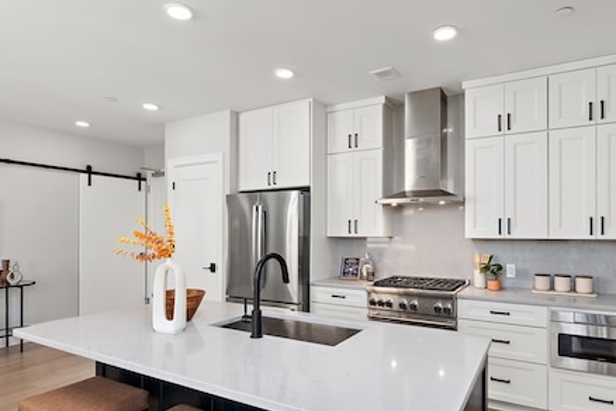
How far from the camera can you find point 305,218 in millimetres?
3966

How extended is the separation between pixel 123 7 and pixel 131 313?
1769 mm

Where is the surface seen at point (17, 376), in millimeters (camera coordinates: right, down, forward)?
(-2732, 1624, 3957)

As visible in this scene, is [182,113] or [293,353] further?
[182,113]

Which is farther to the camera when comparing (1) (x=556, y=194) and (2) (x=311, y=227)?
(2) (x=311, y=227)

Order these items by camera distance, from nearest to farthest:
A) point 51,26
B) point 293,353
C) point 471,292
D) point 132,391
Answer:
point 293,353
point 132,391
point 51,26
point 471,292

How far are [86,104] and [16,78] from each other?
0.75 metres

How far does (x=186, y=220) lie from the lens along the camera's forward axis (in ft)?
15.4

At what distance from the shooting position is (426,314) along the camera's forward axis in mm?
3199

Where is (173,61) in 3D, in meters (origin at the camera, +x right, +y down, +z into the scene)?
(-1.00, -1.08, 3.23)

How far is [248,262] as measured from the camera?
164 inches

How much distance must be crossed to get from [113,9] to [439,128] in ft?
8.40

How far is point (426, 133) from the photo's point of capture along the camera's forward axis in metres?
3.63

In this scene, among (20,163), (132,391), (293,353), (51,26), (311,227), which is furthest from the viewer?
(20,163)

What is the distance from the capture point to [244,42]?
9.53 feet

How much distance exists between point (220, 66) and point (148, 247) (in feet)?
5.76

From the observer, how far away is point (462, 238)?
374 centimetres

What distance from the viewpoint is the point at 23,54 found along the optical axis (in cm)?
318

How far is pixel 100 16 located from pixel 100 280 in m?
4.19

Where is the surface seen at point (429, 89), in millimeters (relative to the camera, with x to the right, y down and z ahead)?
(1086, -1021, 3640)

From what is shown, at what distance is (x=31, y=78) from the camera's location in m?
3.67

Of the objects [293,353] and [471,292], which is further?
[471,292]

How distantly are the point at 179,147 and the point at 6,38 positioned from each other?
206cm
